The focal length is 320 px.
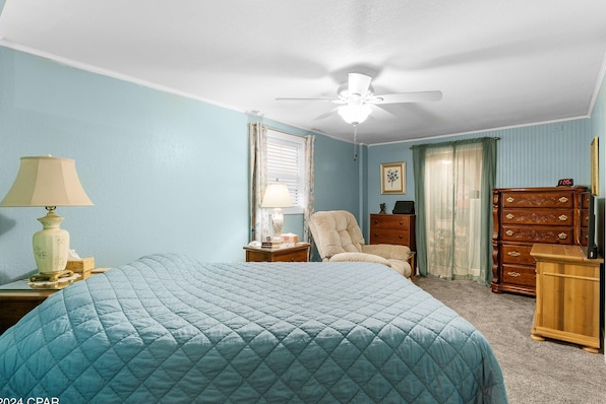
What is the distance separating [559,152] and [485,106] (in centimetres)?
167

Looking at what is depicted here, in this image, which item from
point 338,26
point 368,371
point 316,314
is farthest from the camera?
point 338,26

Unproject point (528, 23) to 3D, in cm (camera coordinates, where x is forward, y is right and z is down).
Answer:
(205, 145, -115)

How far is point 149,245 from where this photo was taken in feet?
10.4

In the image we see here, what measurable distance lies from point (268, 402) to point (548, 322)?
3.07m

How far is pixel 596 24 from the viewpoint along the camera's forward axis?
6.70 ft

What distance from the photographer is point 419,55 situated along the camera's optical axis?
2471mm

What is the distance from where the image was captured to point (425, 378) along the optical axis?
45.7 inches

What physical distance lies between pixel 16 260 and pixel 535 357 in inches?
162

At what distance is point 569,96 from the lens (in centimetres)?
346

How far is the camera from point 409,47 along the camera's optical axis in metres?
2.35

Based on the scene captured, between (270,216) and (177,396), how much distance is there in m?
3.21

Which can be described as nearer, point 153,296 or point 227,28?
point 153,296

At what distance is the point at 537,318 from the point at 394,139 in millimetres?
3638

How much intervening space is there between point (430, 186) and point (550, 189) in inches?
69.1

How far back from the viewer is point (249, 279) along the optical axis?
198 cm

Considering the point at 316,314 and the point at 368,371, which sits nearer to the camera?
the point at 368,371

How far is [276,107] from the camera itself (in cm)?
389

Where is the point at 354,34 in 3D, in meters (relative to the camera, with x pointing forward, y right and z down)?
(2.18, 0.35, -1.14)

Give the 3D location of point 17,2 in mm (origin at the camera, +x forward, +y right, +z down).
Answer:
(1938, -1665, -1167)

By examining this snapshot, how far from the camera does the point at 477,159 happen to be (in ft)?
16.8

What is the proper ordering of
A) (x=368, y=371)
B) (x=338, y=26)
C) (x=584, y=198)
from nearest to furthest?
(x=368, y=371)
(x=338, y=26)
(x=584, y=198)

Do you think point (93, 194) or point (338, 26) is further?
point (93, 194)
